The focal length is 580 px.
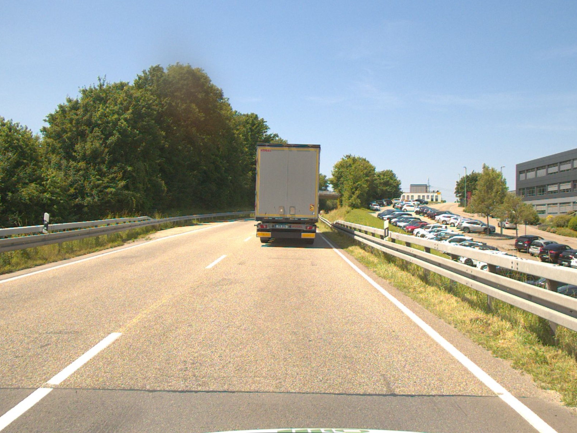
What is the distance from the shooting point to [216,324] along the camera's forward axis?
26.2 feet

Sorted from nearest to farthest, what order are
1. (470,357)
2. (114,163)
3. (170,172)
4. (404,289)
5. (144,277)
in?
(470,357), (404,289), (144,277), (114,163), (170,172)

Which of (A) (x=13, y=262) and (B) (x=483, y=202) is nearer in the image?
(A) (x=13, y=262)

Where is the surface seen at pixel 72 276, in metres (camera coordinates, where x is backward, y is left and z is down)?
(-13.45, 4.97, 1.32)

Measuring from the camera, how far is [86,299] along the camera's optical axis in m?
10.1

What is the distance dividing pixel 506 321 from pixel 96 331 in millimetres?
5474

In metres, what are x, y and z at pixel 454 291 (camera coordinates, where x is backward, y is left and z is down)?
(-10.79, -3.08, 1.32)

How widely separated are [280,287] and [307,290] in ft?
2.11

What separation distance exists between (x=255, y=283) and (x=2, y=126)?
3089 cm

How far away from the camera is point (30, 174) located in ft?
120

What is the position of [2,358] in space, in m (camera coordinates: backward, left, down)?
(-6.05, 2.96, 1.40)

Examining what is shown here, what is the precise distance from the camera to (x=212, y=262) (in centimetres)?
1720

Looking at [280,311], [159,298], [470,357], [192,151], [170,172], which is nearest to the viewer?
[470,357]

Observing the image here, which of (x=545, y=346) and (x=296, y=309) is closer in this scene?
(x=545, y=346)

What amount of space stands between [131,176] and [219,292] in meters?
37.3

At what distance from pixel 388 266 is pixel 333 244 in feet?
39.9

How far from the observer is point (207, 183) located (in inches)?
3071

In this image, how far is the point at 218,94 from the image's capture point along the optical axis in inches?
2717

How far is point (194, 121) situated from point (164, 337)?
5749cm

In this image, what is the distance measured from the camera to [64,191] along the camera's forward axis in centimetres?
3932

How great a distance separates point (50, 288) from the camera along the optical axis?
1163cm

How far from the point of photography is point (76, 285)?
39.0 ft
